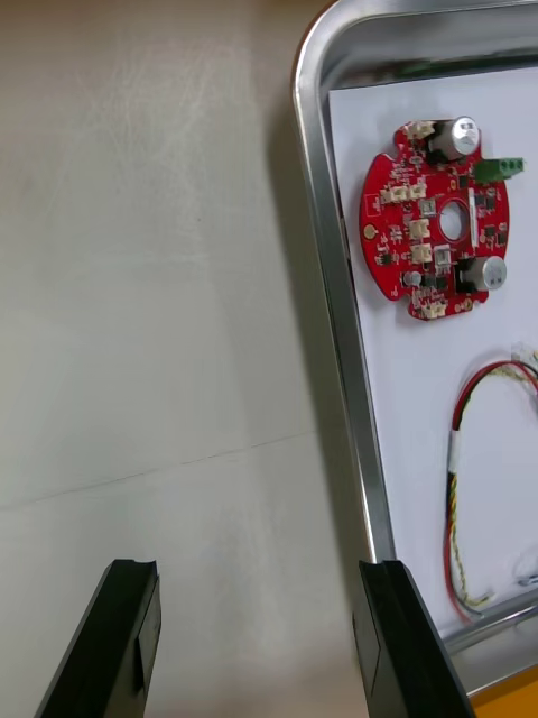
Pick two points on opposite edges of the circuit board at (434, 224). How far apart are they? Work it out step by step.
Physical size ≈ 8.9 cm
Edges: (434, 120), (434, 318)
Apparent size = 318 - 120 = 198 px
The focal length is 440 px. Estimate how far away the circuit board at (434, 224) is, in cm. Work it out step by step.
Depth = focal length · physical size / apparent size = 440 · 8.9 / 198 = 19.8 cm
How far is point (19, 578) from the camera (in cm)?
19.5
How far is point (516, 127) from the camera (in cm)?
22.1
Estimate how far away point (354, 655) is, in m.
0.250
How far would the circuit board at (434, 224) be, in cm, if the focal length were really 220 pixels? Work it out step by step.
Depth = focal length · physical size / apparent size = 220 · 8.9 / 198 = 9.9 cm
